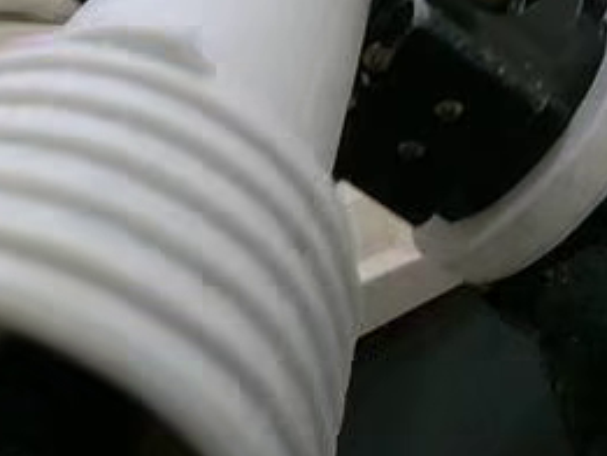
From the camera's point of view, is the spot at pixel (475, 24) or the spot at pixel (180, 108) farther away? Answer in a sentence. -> It's the spot at pixel (475, 24).
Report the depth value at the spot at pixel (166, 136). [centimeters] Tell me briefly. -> 7.3 centimeters.
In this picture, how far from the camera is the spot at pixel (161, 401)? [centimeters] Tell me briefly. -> Estimated at 6.0 centimeters.
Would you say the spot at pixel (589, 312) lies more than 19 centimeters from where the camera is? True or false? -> False.
